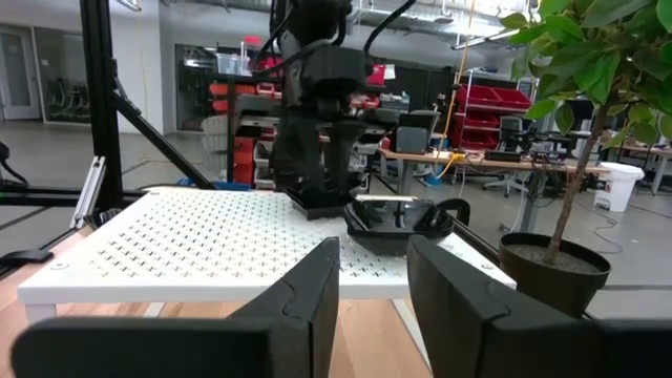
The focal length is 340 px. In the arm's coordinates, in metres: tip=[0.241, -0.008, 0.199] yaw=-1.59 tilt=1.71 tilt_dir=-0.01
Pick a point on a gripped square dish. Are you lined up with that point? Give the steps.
Gripped square dish: pixel (315, 200)
Going straight down, the gripper lands: below the picture
Error right in the picture ≈ -0.031 m
Error up in the picture ≈ 0.240 m
Picture right, in the arm's axes = (cos(yaw), sin(yaw)) = (cos(-1.59), sin(-1.59)) = (-0.019, -1.000)
Picture up, in the arm's axes = (-sin(yaw), cos(yaw)) = (1.000, -0.019)
Move = error right · picture right + error up · picture up = -0.031 · (-0.019, -1.000) + 0.240 · (1.000, -0.019) = (0.241, 0.026) m
Target = tip + move = (0.241, -0.008) + (0.241, 0.026) = (0.482, 0.018) m
Distance to move = √(0.241² + 0.026²) = 0.242 m
Lined up (within 0.02 m)? 0.242 ≥ 0.02, so no
